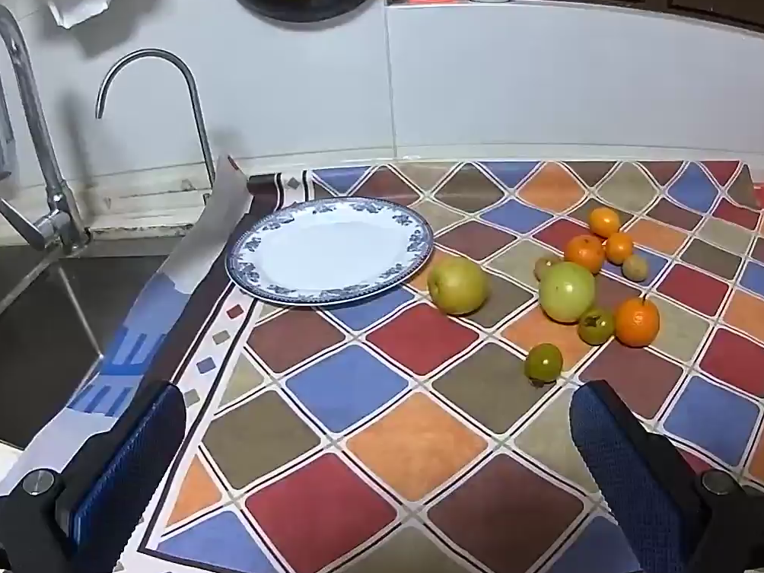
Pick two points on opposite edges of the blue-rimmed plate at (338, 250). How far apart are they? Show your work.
Actual size ≈ 21.7 cm
Edge pixels: (227, 260), (433, 244)
Size in the image = sqrt((433 - 227)^2 + (260 - 244)^2) = 207 px
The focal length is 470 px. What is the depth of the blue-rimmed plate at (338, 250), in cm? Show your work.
Depth = focal length * actual size / size in the image = 470 * 21.7 / 207 = 49.3 cm
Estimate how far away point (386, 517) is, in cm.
23.5
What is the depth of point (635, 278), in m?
0.404
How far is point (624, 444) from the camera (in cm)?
7.9
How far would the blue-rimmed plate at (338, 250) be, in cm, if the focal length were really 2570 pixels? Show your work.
Depth = focal length * actual size / size in the image = 2570 * 21.7 / 207 = 269.4 cm
